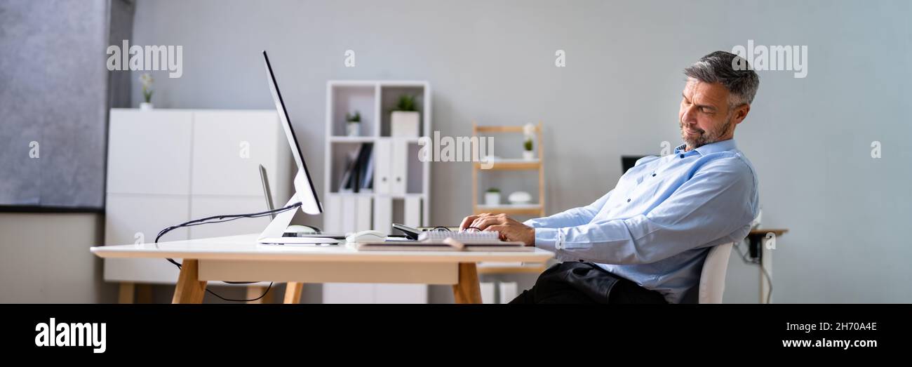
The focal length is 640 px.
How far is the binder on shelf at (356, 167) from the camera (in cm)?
387.5
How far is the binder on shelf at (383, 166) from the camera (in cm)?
383.2
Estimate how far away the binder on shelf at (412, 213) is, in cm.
380.1
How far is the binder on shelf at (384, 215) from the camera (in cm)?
379.5
